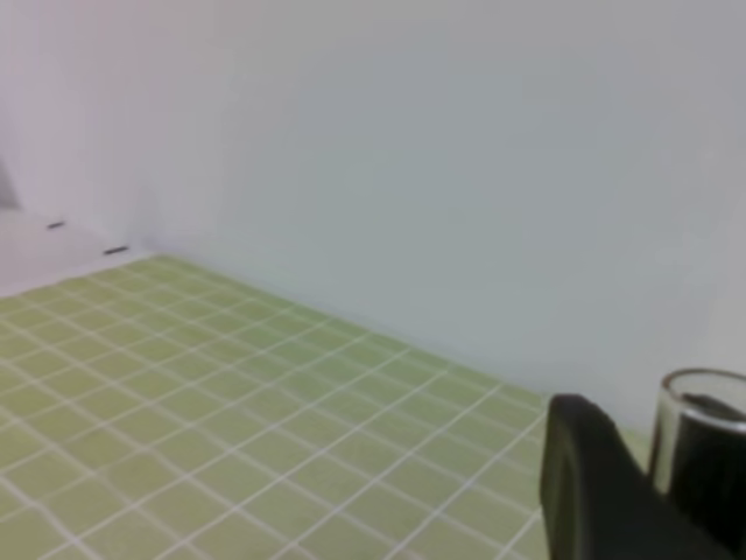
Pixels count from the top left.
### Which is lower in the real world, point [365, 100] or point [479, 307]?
Point [479, 307].

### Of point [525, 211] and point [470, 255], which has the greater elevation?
Point [525, 211].

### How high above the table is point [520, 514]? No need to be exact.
Roughly 0 cm.

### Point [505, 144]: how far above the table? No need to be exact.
Roughly 19 cm.

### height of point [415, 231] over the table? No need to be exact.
Roughly 11 cm.

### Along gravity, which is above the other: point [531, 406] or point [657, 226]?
Point [657, 226].

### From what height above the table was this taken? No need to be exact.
Roughly 28 cm.

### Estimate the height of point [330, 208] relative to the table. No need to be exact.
Roughly 11 cm.

